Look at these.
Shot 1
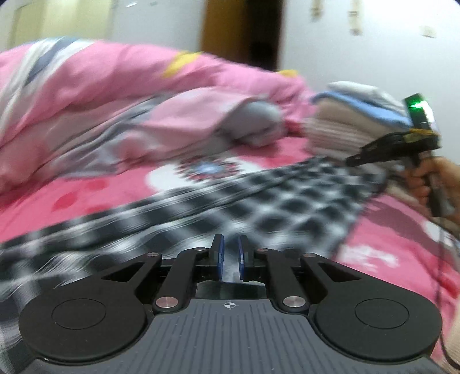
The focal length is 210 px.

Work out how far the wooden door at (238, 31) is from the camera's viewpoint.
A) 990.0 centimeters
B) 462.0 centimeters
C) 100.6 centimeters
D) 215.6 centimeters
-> D)
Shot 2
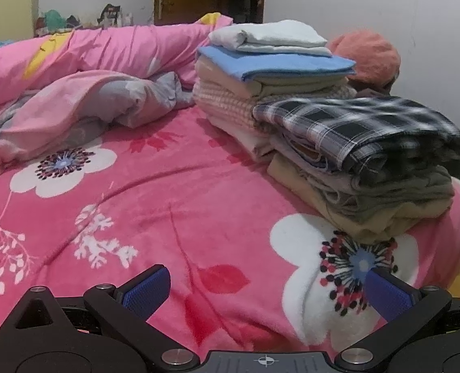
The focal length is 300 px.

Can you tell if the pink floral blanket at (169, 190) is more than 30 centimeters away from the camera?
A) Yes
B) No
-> A)
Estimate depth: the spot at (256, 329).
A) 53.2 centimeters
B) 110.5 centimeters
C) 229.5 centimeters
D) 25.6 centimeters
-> D)
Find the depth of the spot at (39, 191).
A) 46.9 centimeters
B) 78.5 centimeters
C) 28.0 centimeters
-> A)
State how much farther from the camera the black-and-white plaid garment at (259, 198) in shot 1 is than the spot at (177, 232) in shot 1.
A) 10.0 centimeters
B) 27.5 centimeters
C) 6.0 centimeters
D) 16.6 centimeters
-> A)
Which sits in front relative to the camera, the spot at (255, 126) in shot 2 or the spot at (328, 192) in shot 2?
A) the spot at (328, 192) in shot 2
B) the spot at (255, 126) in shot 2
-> A)
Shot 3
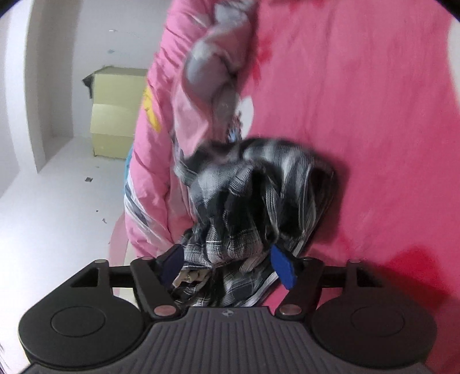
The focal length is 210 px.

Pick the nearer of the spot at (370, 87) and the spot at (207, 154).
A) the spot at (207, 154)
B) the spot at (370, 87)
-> B)
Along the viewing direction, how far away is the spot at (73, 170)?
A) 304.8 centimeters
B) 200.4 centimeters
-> B)
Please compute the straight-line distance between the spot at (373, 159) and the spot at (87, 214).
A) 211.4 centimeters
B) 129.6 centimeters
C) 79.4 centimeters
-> A)
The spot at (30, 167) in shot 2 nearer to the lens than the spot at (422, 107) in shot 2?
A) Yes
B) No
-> B)
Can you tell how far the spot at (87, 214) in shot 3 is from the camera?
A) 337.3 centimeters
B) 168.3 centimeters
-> B)
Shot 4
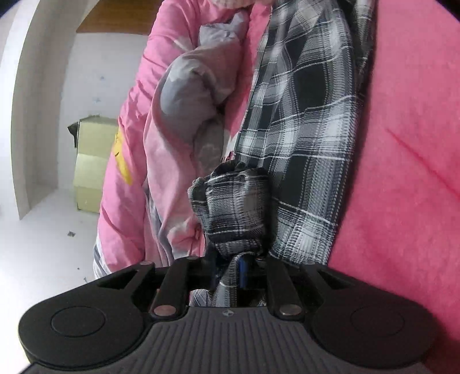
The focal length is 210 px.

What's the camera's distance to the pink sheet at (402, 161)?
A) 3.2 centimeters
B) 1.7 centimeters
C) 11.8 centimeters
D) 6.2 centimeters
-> D)
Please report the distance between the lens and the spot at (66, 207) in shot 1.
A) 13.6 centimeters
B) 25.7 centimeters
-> B)
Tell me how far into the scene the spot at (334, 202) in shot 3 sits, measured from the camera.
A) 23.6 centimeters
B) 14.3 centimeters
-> B)
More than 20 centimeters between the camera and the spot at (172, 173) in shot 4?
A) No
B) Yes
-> B)
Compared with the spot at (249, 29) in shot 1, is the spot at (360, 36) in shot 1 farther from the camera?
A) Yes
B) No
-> B)
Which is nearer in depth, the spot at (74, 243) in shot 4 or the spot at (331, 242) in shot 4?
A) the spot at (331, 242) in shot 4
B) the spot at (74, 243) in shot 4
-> A)
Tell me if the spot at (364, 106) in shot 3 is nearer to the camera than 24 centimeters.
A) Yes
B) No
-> A)
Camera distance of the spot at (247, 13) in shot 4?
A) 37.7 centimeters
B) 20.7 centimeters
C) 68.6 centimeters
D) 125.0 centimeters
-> A)
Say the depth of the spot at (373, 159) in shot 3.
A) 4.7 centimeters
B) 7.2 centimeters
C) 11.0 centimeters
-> C)
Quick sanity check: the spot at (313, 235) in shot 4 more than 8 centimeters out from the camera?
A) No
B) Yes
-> B)
